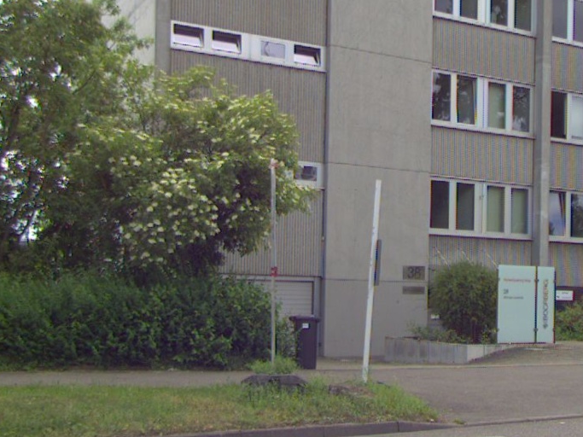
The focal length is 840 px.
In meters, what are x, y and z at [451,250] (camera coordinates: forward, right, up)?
(26.18, 5.03, -0.98)

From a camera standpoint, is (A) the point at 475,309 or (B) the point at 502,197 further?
(B) the point at 502,197

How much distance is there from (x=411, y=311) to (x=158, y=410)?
16.8 metres

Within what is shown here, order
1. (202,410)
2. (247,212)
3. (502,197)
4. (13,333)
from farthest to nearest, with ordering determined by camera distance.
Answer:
1. (502,197)
2. (247,212)
3. (13,333)
4. (202,410)

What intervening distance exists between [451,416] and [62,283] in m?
6.99

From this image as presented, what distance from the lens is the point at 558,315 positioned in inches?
914

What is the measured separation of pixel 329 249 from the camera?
78.7ft

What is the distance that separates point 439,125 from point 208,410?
18.4 metres

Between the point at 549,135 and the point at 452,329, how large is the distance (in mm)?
10182

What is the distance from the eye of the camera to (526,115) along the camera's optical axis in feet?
91.4

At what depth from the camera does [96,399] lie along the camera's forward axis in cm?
920

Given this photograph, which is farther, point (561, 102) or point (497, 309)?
point (561, 102)

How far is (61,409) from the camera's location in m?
8.81

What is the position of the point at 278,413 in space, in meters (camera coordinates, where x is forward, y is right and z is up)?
(9.32, -0.14, -2.10)

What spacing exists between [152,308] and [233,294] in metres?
1.37

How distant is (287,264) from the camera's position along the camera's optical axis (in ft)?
77.5

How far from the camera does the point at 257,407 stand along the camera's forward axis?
9.42m

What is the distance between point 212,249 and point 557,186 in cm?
1846

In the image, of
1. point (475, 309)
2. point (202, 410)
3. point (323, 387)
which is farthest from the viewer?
point (475, 309)

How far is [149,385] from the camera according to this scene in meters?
10.2

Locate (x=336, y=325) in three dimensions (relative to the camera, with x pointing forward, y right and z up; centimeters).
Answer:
(2398, 132, -297)

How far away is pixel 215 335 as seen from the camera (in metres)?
14.0

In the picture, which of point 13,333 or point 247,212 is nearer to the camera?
point 13,333
